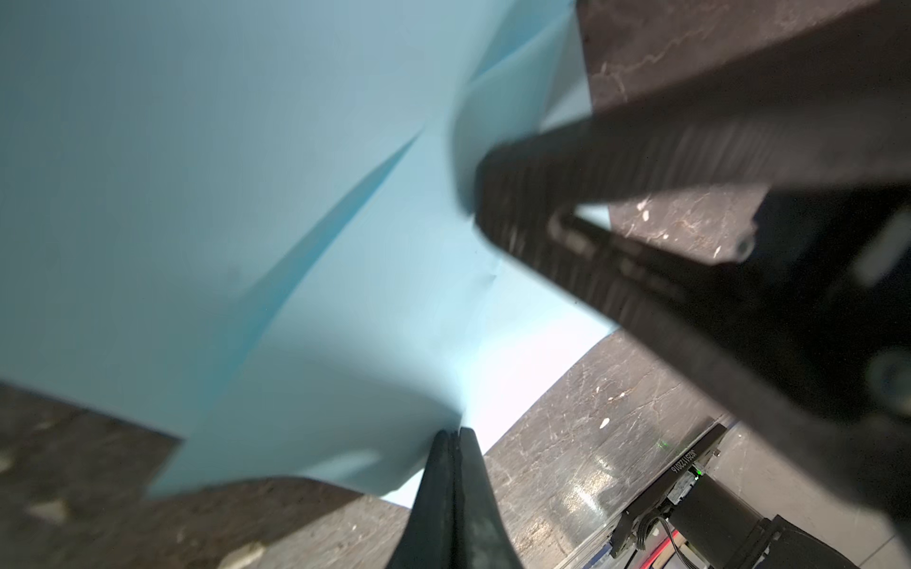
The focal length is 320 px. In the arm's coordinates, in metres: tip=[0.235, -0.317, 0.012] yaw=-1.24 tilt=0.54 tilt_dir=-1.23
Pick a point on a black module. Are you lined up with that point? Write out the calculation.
Black module: at (684, 468)
Where the gripper would land: (445, 443)
Offset right in the image ~ 0.282 m
Offset up in the image ~ -0.232 m
Image right, in the arm's axes = (cos(yaw), sin(yaw)) = (cos(-1.24), sin(-1.24)) = (0.325, -0.946)
Image up, in the arm's axes = (-sin(yaw), cos(yaw)) = (0.946, 0.325)
Move = offset right * image right + offset up * image up = 0.282 * (0.325, -0.946) + (-0.232) * (0.946, 0.325) = (-0.128, -0.342) m
New position = tip + move = (0.235, -0.317) + (-0.128, -0.342) = (0.107, -0.659) m
Distance to move = sqrt((-0.128)**2 + (-0.342)**2) = 0.365 m
Lined up (within 0.02 m)? 0.365 >= 0.02, so no
